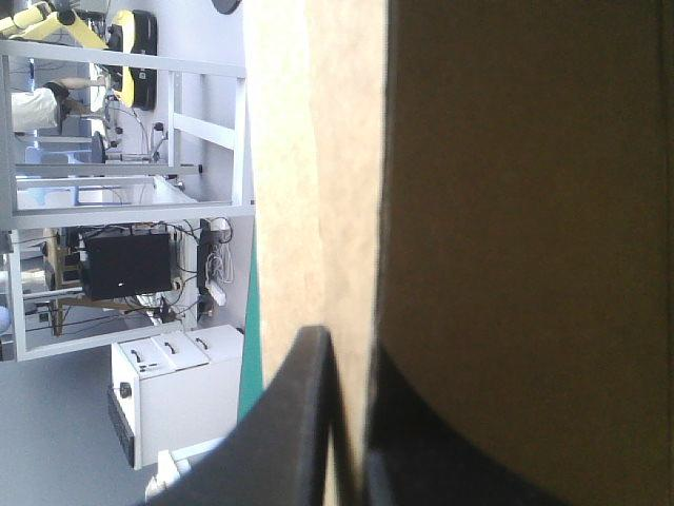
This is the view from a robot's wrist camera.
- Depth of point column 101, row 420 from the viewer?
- 2.9 m
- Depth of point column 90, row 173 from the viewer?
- 2.8 m
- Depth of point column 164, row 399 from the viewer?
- 2.2 m
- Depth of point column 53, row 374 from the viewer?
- 3.2 m
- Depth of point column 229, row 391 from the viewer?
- 2.3 m
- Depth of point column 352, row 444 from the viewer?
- 0.1 m
